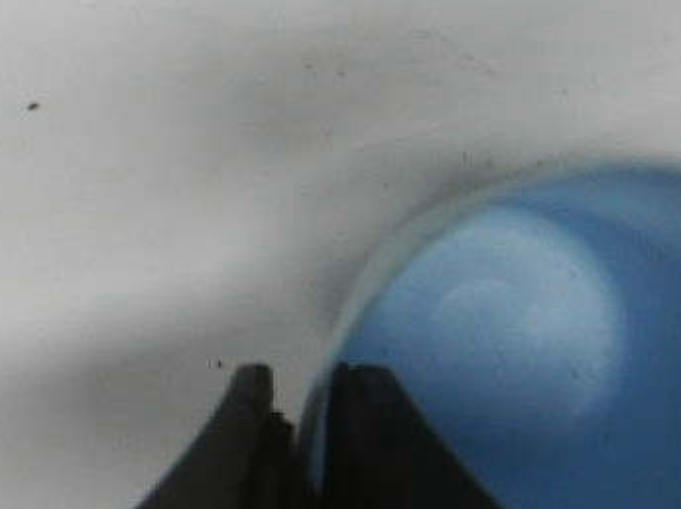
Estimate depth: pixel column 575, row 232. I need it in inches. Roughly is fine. 7 inches
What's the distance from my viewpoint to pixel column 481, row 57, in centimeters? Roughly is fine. 19 centimeters
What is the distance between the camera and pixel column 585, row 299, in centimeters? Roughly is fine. 19 centimeters
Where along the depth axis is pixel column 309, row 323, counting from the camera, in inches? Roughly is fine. 8 inches
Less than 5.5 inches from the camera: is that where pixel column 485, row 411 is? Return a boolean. false
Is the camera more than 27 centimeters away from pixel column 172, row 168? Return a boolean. false
